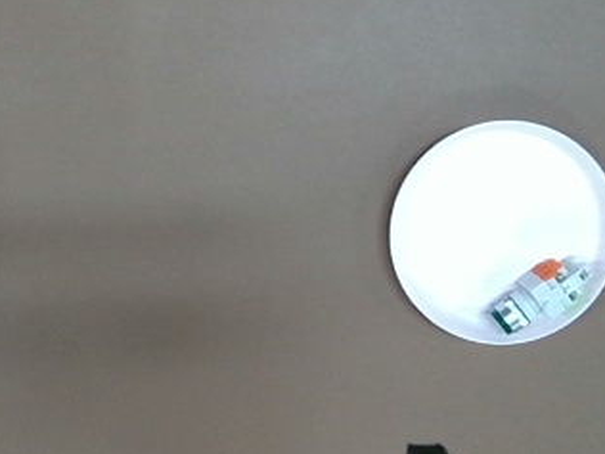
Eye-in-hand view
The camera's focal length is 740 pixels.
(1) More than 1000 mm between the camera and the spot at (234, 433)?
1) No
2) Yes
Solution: 1) No
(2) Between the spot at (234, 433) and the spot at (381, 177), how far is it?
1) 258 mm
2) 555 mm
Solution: 1) 258 mm
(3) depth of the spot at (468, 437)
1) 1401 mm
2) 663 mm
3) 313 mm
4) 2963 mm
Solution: 2) 663 mm
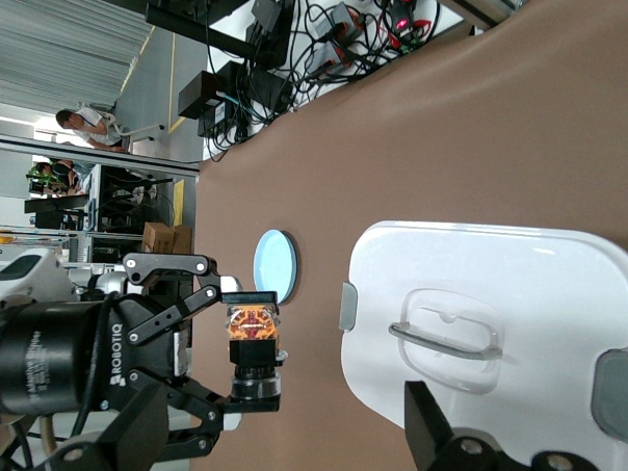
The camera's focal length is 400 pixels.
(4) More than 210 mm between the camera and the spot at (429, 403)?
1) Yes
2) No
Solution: 2) No
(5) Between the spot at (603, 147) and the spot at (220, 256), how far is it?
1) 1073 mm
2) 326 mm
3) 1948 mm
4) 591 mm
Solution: 1) 1073 mm
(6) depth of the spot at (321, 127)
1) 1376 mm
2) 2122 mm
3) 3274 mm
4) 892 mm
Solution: 4) 892 mm
